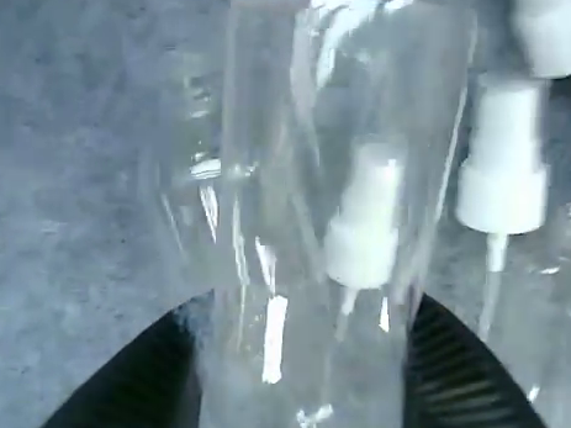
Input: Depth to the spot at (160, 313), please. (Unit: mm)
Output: It's about 188mm away.
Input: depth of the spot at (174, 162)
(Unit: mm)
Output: About 164mm from the camera.
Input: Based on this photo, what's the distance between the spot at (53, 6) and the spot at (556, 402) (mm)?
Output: Around 212mm, point to point.
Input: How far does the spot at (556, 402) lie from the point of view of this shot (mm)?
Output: Roughly 208mm from the viewpoint.
